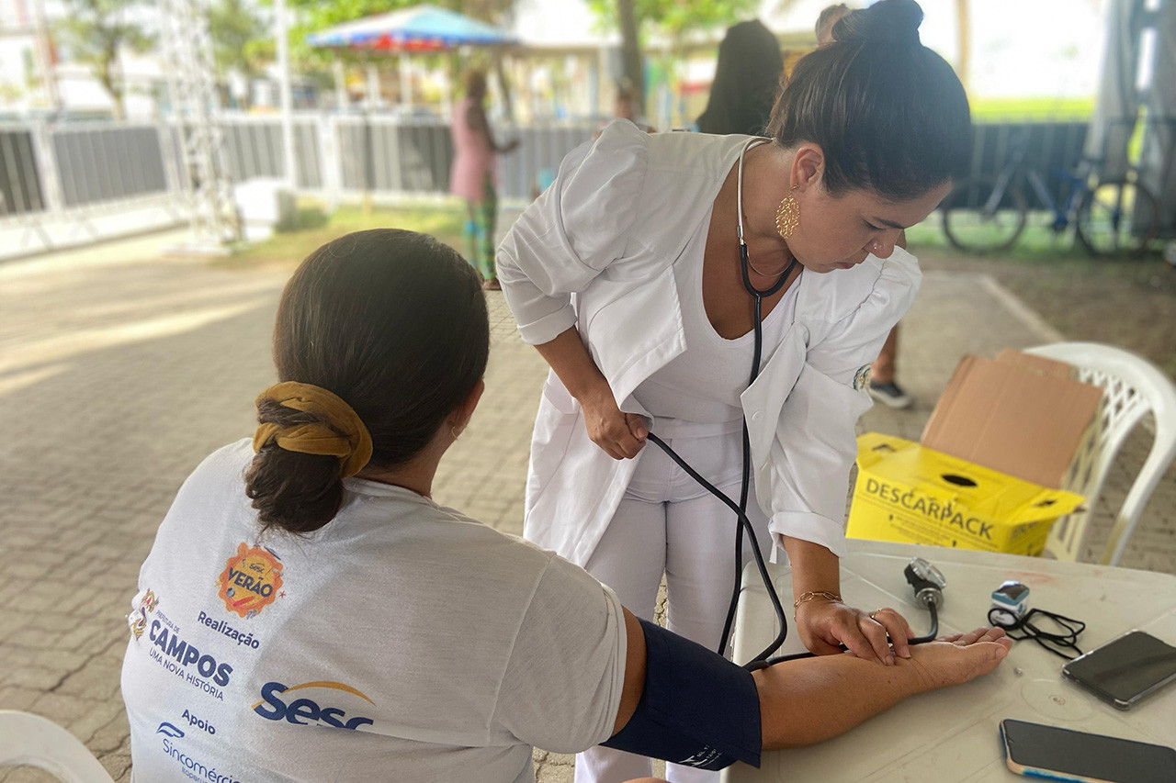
depth to the stethoscope located at (911, 572) = 1.41 metres.
range the blue blood pressure cuff located at (692, 707) to the stethoscope located at (911, 572) = 0.39 metres.
depth to the spot at (884, 293) = 1.40 metres.
camera depth of the spot at (860, 131) = 1.21 metres.
the blue blood pressure cuff located at (692, 707) z distance from camera = 1.15 metres.
the white lab coat sleeve located at (832, 413) distance from viewpoint = 1.42 metres.
the spot at (284, 672) range from camera = 1.06 metres.
distance from camera to the spot at (491, 547) = 1.11 metres.
